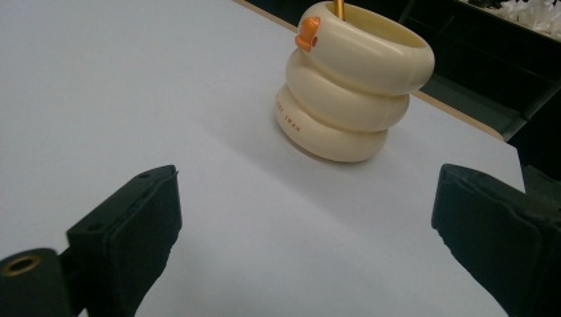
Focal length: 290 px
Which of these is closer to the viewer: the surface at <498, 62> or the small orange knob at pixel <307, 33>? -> small orange knob at pixel <307, 33>
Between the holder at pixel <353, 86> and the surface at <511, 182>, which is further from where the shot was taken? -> surface at <511, 182>
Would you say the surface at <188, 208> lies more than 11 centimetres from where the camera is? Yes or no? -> yes
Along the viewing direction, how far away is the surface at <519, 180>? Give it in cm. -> 32.1
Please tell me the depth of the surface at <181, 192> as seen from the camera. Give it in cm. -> 17.6
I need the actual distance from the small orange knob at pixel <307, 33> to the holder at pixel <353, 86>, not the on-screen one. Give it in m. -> 0.047
